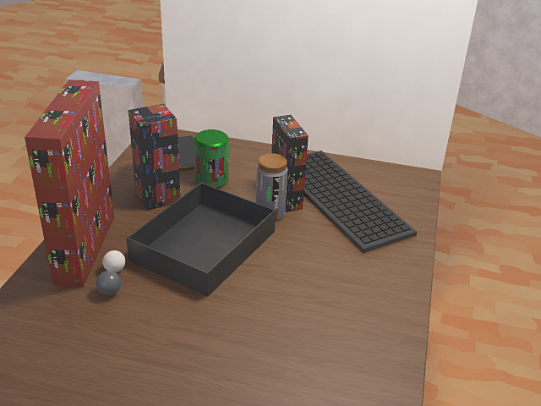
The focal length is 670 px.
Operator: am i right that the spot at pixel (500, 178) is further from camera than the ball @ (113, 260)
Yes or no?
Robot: yes
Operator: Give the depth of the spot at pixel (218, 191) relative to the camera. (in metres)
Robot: 1.35 m.
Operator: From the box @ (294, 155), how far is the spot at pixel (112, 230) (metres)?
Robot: It's about 0.39 m.
